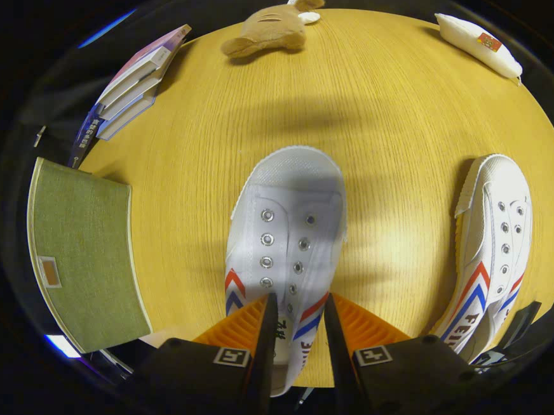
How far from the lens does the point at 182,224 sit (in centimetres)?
21.6

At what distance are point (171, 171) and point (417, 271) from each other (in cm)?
28.9

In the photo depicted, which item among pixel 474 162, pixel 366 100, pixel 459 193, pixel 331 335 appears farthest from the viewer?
pixel 366 100

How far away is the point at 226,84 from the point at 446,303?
1.269 feet

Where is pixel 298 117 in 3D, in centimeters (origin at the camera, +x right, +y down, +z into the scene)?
(1.9, -10.3, 19.0)

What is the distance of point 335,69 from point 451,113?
0.145 meters

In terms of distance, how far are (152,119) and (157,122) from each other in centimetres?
2.7

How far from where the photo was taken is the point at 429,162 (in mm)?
146

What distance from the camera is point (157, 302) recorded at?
0.740 feet

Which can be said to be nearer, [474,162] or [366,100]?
[474,162]

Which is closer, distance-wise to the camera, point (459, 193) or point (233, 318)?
point (233, 318)

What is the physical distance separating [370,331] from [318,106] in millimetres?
219

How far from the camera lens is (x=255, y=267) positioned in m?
0.136

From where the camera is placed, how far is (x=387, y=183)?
0.157 m

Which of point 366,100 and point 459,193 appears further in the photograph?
point 366,100

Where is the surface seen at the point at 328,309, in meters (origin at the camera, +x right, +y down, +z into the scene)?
(0.030, 0.074, 0.113)

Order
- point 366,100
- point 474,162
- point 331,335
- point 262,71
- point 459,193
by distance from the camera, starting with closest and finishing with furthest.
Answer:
point 331,335 < point 474,162 < point 459,193 < point 366,100 < point 262,71

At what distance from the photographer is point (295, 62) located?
20.6cm

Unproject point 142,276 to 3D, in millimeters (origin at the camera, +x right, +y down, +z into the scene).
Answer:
(-197, 109, 237)

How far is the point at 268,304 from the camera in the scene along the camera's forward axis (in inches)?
4.71

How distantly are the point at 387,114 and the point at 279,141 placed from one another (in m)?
0.112

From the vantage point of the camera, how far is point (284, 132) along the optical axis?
0.192m

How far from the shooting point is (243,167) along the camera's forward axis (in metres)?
0.200
